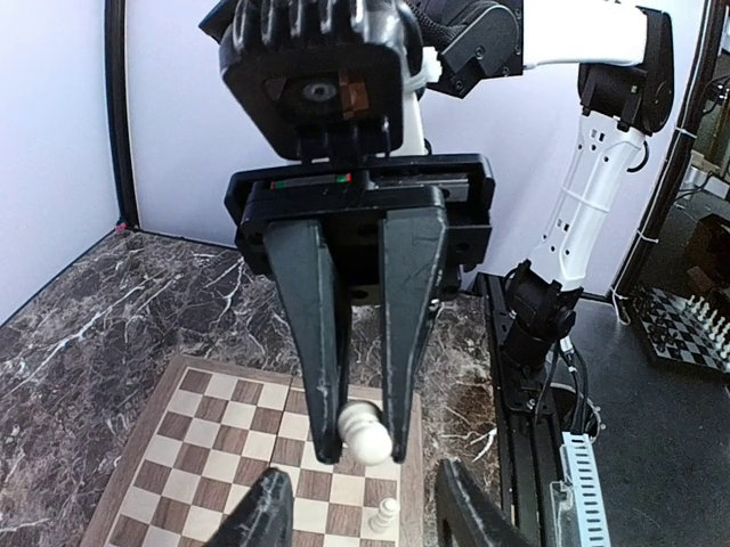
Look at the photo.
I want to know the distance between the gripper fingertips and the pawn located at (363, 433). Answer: The pawn located at (363, 433) lies roughly 13 millimetres from the fingertips.
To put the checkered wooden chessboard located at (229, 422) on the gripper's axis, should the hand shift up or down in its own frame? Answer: To aim directly at the checkered wooden chessboard located at (229, 422), the end effector must shift, in its own frame, down.
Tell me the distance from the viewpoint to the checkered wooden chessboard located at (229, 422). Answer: Along the camera's viewing axis, the checkered wooden chessboard located at (229, 422) is 357 millimetres out.
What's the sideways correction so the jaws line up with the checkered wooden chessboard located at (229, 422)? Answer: The sideways correction needed to align the end effector with the checkered wooden chessboard located at (229, 422) is 128 millimetres to the left.
